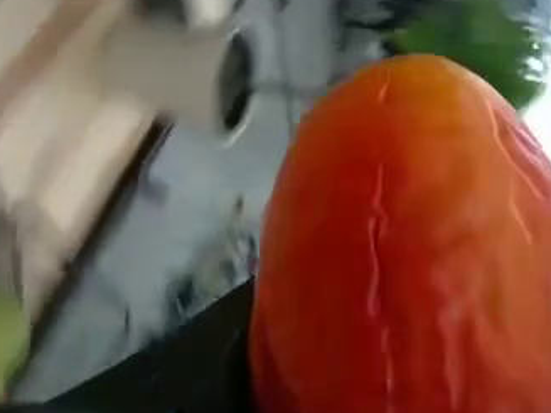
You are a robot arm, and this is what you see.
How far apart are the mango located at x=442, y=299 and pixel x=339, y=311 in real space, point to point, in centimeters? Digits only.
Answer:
1.3
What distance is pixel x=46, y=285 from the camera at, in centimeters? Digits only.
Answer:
65.4
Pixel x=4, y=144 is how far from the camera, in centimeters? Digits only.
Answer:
54.4
